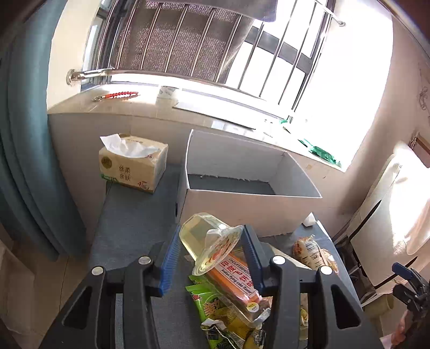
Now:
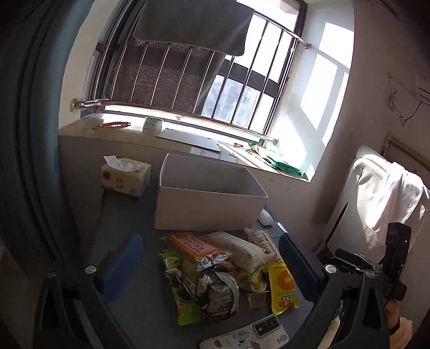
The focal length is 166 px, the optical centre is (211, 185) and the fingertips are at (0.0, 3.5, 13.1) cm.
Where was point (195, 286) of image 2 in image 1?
[244, 342]
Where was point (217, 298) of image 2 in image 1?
out of view
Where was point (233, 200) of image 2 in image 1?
[279, 204]
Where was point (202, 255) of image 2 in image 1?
[255, 299]
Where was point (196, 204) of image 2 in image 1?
[236, 209]
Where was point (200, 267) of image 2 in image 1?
[255, 321]
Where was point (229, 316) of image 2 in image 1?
out of view
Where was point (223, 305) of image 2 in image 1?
out of view
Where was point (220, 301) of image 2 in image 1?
out of view
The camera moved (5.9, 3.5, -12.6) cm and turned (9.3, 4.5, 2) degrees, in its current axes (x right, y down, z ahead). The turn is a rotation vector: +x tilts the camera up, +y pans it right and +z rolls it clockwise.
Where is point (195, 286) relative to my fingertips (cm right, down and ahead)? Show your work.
Match in image 1: (244, 342)
Lens distortion: too large to triangulate
Depth ≈ 21.1 cm
Right of the camera ≈ -2.4 cm
Down from the camera ≈ 14.9 cm
Offset = (right, down, depth) − fingertips = (-2.4, 14.9, 21.1) − (0.0, 3.5, 13.1) = (-2.4, 11.4, 8.0) cm
Between the fingers? no
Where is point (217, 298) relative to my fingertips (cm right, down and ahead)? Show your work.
Match in image 1: out of view, so can't triangulate
Depth ≈ 18.9 cm
Right of the camera ≈ 0.8 cm
Down from the camera ≈ 15.5 cm
Offset = (right, down, depth) − fingertips = (0.8, 15.5, 18.9) − (0.0, 3.5, 13.1) = (0.8, 12.0, 5.8) cm
Between the fingers? no
